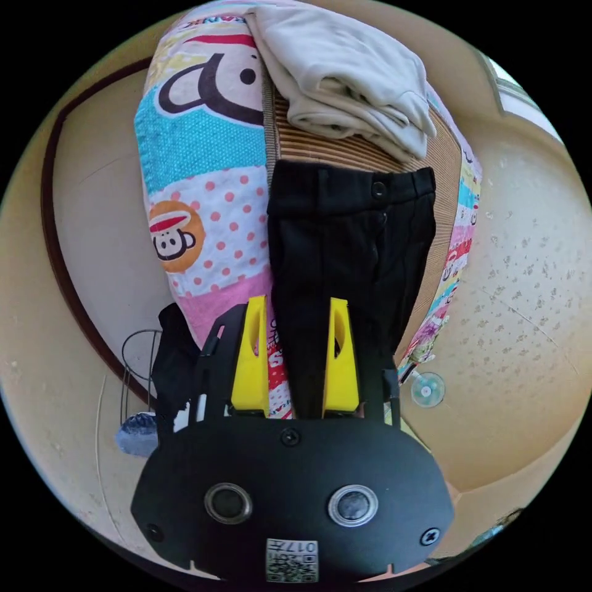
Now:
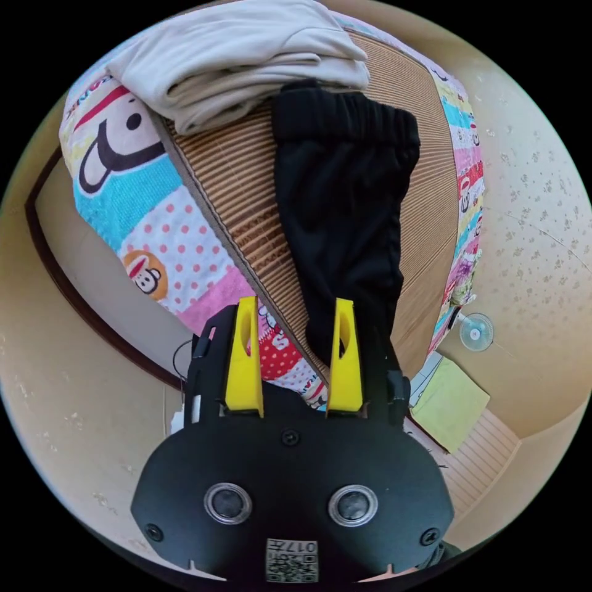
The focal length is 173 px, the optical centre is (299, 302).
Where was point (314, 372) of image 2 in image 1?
[289, 397]
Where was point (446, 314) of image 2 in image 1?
[403, 368]
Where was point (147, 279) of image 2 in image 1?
[173, 242]
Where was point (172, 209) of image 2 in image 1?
[245, 182]
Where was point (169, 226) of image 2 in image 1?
[234, 197]
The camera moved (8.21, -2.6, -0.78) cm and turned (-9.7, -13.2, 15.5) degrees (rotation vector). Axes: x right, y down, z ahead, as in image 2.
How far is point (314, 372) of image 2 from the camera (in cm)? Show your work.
Same point in image 1: (289, 397)
Lens distortion: too large to triangulate
Estimated depth ≈ 40.0 cm
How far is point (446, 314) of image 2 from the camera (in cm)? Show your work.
Same point in image 1: (403, 368)
Lens distortion: too large to triangulate
Estimated depth ≈ 106.6 cm
